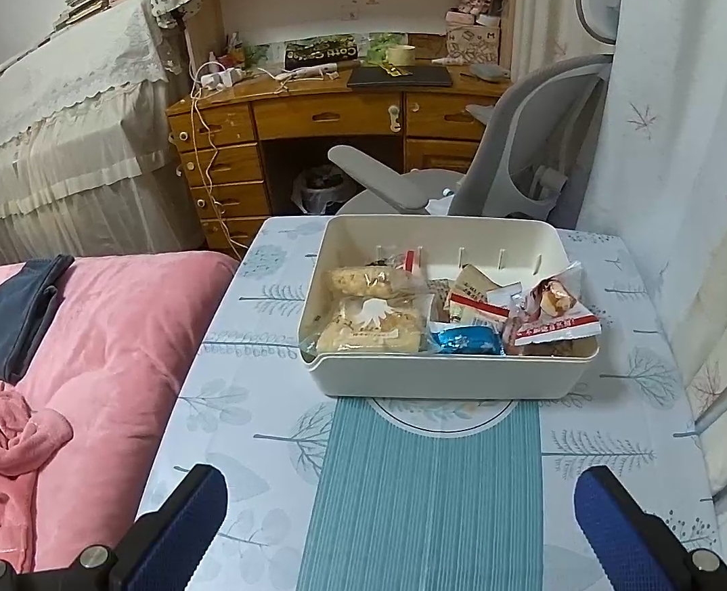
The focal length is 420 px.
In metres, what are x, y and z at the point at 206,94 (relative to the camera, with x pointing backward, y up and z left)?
(-1.338, 0.753, 0.581)

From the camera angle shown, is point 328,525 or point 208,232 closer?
point 328,525

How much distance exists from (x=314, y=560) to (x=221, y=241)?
5.030 ft

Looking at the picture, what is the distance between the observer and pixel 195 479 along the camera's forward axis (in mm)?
97

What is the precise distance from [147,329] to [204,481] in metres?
0.774

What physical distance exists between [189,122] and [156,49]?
365 millimetres

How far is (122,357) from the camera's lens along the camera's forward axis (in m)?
0.729

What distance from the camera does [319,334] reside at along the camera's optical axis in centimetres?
43.8

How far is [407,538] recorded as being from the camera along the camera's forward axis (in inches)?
13.64

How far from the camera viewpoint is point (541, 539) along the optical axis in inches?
12.92

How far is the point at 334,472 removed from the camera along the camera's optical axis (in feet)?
1.330

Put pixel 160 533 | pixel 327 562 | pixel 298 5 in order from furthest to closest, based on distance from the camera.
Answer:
1. pixel 298 5
2. pixel 327 562
3. pixel 160 533

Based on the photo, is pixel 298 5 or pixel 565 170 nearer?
pixel 565 170

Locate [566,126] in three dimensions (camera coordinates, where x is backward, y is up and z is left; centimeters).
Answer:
(-87.6, 42.9, -48.2)

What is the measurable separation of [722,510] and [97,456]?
91.9 centimetres

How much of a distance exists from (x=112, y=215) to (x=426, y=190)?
127.3cm

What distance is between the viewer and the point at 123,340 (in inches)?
29.75

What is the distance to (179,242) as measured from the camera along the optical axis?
1.628 meters

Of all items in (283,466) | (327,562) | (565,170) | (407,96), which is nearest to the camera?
(327,562)

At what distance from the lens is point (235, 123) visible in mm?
1315

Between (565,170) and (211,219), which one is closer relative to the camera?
(565,170)

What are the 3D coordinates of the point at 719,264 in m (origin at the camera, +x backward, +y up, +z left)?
(-0.351, 0.053, -0.406)

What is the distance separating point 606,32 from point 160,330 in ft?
3.134
